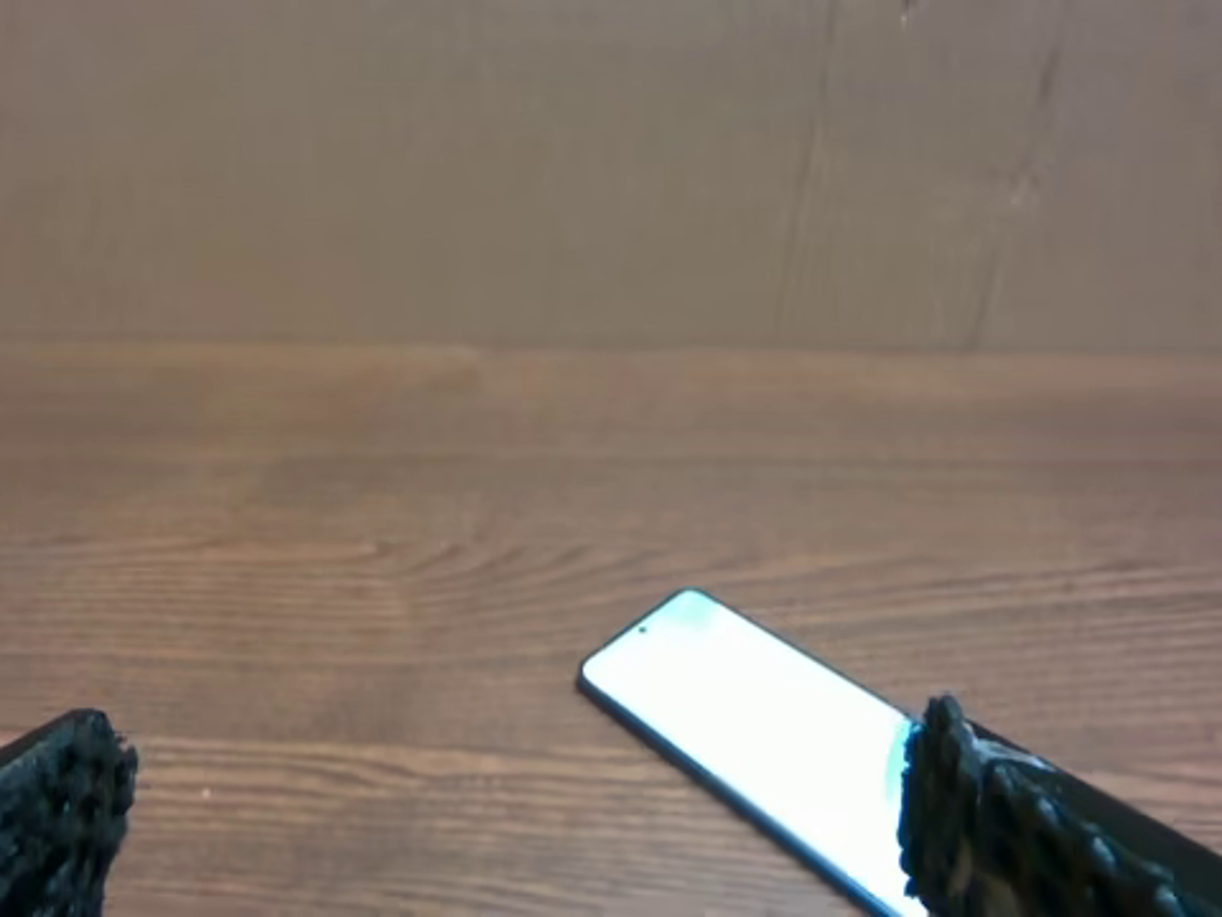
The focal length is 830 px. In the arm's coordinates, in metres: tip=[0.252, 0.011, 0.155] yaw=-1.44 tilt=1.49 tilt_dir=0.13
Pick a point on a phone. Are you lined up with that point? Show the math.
Phone: at (734, 701)
Spot straight below the gripper: below the image
Gap right in the image ≈ 0.083 m
Gap up in the image ≈ 0.156 m
Image right, in the arm's axes = (cos(yaw), sin(yaw)) = (cos(-1.44), sin(-1.44)) = (0.130, -0.991)
Image up, in the arm's axes = (-sin(yaw), cos(yaw)) = (0.991, 0.130)
Move = gap right * image right + gap up * image up = 0.083 * (0.130, -0.991) + 0.156 * (0.991, 0.130) = (0.165, -0.062) m
Goal = tip + move = (0.252, 0.011) + (0.165, -0.062) = (0.417, -0.051) m
Distance to move = sqrt(0.165^2 + (-0.062)^2) = 0.176 m
Lined up (within 0.02 m)? 0.176 >= 0.02, so no
